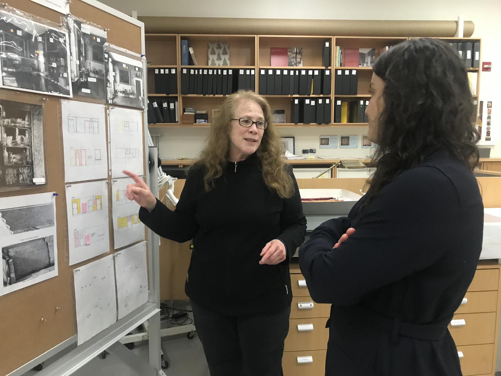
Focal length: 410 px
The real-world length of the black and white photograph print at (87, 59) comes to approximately 0.26 m.
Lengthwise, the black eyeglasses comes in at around 0.15 m.
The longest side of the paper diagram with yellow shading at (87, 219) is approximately 0.28 m.
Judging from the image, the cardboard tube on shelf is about 3.43 m long.
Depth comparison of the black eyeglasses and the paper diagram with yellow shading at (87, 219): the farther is the black eyeglasses.
